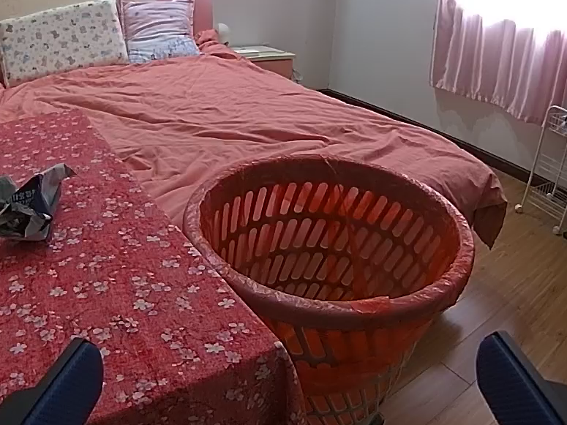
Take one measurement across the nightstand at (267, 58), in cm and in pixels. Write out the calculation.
Physical size ≈ 39.1 cm
Endpoints: (235, 47), (294, 67)
Size in pixels = sqrt((294 - 235)^2 + (67 - 47)^2) = 62 px
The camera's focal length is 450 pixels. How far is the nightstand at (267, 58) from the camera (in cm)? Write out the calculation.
Distance = focal length * physical size / size in pixels = 450 * 39.1 / 62 = 283.8 cm
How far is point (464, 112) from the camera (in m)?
2.594
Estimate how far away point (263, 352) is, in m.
0.251
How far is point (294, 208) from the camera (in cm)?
54.7
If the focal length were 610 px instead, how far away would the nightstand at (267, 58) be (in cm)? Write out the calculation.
Distance = focal length * physical size / size in pixels = 610 * 39.1 / 62 = 384.7 cm
